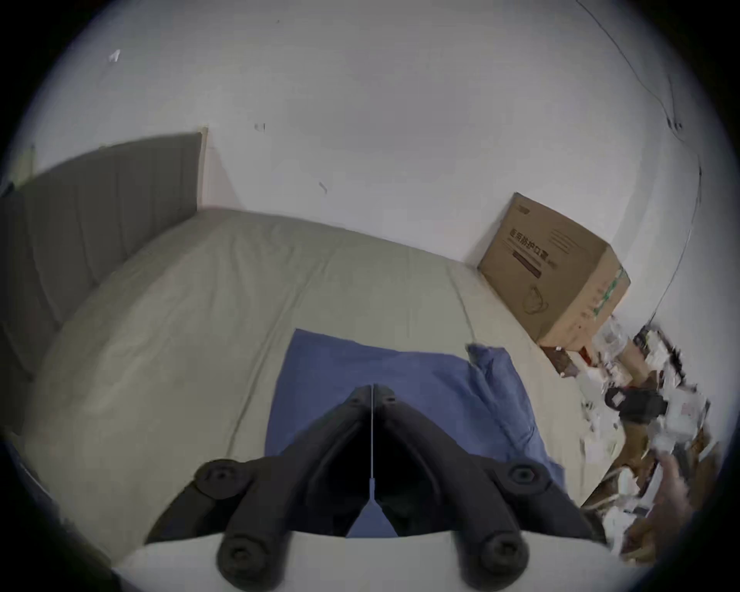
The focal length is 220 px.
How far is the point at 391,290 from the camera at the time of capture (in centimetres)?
66.6

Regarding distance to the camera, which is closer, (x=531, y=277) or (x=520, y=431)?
(x=520, y=431)

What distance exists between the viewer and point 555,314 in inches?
25.74

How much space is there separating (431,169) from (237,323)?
931 mm

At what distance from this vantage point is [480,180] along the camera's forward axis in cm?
87.8

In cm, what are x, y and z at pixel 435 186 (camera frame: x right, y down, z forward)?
(29.7, -50.2, 88.9)

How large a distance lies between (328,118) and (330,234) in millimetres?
493

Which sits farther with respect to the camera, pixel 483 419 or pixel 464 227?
pixel 464 227

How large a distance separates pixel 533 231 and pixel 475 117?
58.8 cm

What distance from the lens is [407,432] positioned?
0.070m

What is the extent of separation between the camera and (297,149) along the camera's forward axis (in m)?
0.733

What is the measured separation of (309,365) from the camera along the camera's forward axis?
0.370 metres

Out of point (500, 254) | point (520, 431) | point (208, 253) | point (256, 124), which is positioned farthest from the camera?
point (500, 254)

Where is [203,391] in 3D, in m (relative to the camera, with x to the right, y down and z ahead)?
(-0.262, 0.148, 0.259)

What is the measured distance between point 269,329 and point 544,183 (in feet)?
4.774

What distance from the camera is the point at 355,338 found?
459mm

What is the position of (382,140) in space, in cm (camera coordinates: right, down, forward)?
(5.0, -63.9, 75.0)

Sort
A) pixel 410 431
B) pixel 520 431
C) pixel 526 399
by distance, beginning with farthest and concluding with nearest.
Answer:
pixel 526 399 → pixel 520 431 → pixel 410 431

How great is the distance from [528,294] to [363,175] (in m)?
0.881

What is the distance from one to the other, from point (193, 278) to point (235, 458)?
44.4 cm

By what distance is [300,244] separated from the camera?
0.732 meters

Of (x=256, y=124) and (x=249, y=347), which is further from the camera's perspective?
(x=256, y=124)

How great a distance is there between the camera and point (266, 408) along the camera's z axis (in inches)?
11.09
